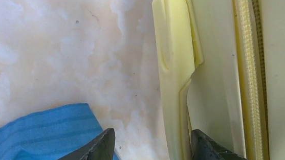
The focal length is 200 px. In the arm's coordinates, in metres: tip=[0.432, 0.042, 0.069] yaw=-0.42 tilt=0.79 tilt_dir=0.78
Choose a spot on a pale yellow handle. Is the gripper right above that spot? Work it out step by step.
Pale yellow handle: pixel (176, 88)
Spot straight below the gripper: (153, 134)
Gap right in the image ~ 0.003 m
Gap up in the image ~ 0.035 m
Image right, in the arm's axes = (cos(yaw), sin(yaw)) = (cos(-0.42), sin(-0.42)) = (0.913, -0.408)
Image up, in the arm's axes = (-sin(yaw), cos(yaw)) = (0.408, 0.913)
Move = gap right * image right + gap up * image up = 0.003 * (0.913, -0.408) + 0.035 * (0.408, 0.913) = (0.017, 0.031) m
Target = tip + move = (0.432, 0.042) + (0.017, 0.031) = (0.449, 0.073) m
Length of the move = sqrt(0.017**2 + 0.031**2) = 0.035 m
Lined up (within 0.02 m)? 0.035 >= 0.02, so no
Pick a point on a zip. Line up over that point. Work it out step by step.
Zip: pixel (249, 62)
Spot straight below the gripper: (153, 134)
Gap right in the image ~ 0.021 m
Gap up in the image ~ 0.048 m
Image right, in the arm's axes = (cos(yaw), sin(yaw)) = (cos(-0.42), sin(-0.42)) = (0.913, -0.408)
Image up, in the arm's axes = (-sin(yaw), cos(yaw)) = (0.408, 0.913)
Move = gap right * image right + gap up * image up = 0.021 * (0.913, -0.408) + 0.048 * (0.408, 0.913) = (0.039, 0.035) m
Target = tip + move = (0.432, 0.042) + (0.039, 0.035) = (0.471, 0.077) m
Length of the move = sqrt(0.039**2 + 0.035**2) = 0.052 m
Lined up already (within 0.02 m)? 0.052 >= 0.02, so no
